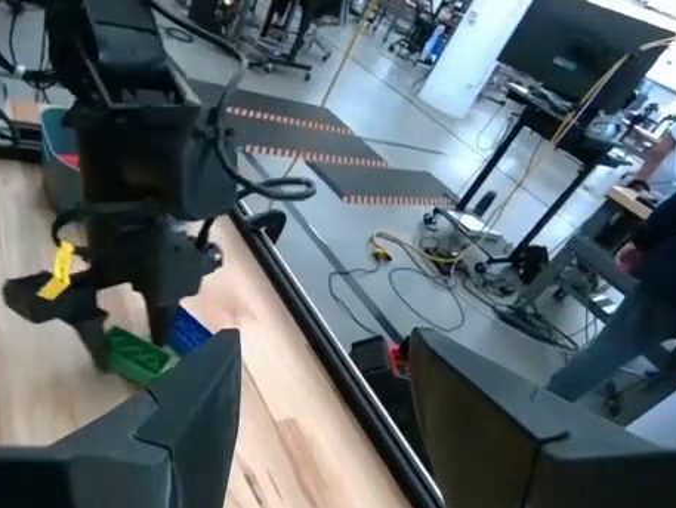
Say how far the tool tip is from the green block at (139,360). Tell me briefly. 14.3 inches from the fingertips.
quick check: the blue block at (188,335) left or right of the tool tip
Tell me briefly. My answer: left.
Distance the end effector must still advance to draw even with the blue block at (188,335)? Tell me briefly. 13.0 inches more.
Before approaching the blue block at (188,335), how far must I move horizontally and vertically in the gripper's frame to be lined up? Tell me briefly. You'd move 3.8 inches to the left and 6.9 inches down.
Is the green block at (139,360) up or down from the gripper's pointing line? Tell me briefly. It's down in the gripper's frame.
